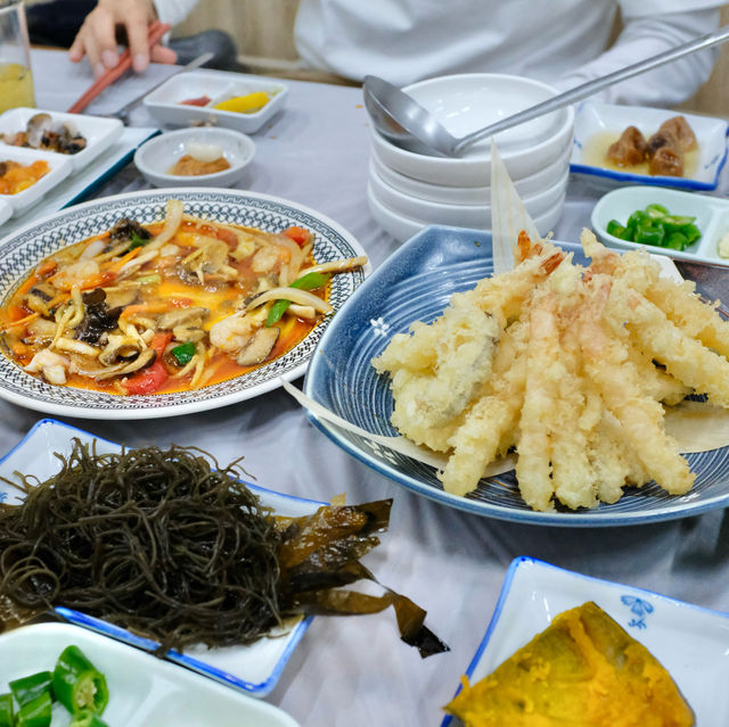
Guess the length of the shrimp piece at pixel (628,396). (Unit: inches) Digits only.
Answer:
4.4
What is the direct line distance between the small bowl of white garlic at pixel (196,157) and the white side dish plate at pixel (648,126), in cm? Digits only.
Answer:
34.6
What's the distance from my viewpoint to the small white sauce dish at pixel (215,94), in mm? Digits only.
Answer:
952
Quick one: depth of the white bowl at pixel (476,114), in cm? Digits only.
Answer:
74.0
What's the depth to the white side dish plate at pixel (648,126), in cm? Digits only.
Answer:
86.2
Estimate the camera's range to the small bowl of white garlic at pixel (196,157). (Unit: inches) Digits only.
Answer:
33.4
